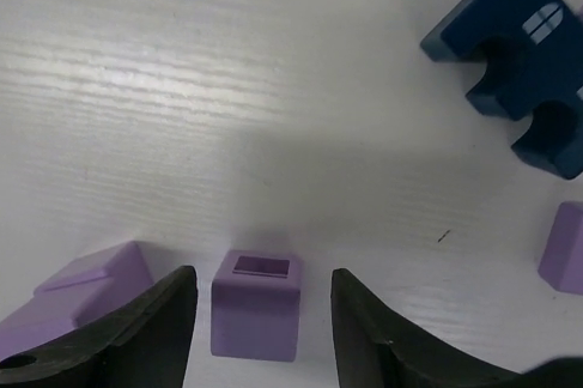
Q1. Were this image turned on its side counterclockwise, would the light purple block at column 99, row 282 be shown below or above the dark blue block at column 550, row 72? Answer in JSON.
A1. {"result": "below"}

Q2. After a horizontal flip of the picture, would the small light purple wooden cube at column 257, row 286 sit further to the right or left than the light purple block at column 99, row 282? Answer in JSON.
A2. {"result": "left"}

Q3. If this photo were rotated 90 degrees clockwise, would the small light purple wooden cube at column 257, row 286 end up below or above the dark blue block at column 550, row 72? Answer in JSON.
A3. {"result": "above"}

